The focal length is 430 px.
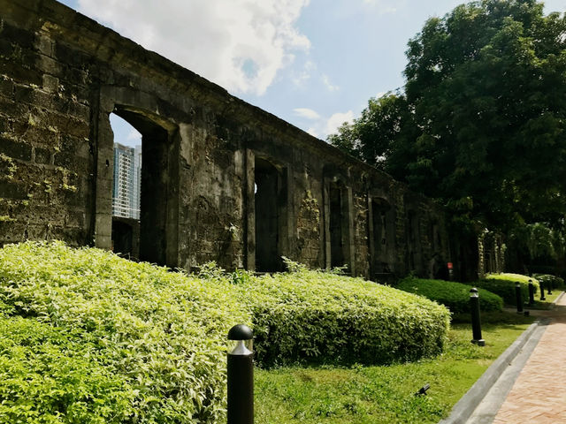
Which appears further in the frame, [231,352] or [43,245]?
[43,245]

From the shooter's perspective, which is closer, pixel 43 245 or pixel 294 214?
pixel 43 245

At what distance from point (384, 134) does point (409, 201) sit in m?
7.97

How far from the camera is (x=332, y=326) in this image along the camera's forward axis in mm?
6527

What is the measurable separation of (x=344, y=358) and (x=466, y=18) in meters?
17.3

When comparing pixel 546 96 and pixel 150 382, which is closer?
pixel 150 382

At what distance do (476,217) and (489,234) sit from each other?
993 cm

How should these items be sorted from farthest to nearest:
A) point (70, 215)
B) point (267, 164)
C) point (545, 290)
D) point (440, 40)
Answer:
point (545, 290), point (440, 40), point (267, 164), point (70, 215)

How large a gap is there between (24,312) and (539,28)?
1911cm

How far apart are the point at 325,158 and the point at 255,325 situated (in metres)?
7.62

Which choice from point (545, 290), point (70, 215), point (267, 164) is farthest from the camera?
point (545, 290)

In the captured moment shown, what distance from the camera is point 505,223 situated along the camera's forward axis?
731 inches

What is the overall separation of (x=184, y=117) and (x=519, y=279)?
77.0 feet

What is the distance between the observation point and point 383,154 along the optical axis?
24.6 meters

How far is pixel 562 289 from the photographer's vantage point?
3052 cm

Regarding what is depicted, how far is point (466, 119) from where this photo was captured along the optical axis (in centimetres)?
1612

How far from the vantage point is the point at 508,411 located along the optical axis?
4629 millimetres

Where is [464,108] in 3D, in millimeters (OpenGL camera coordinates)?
(6796, 3886, -16188)

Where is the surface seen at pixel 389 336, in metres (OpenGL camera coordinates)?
(1.66, -1.95, -6.76)

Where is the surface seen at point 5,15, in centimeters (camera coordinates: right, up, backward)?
(-344, 244, -537)

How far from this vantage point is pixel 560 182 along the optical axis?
1538 cm

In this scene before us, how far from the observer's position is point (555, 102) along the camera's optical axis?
14750 mm

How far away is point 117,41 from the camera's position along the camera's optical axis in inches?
255
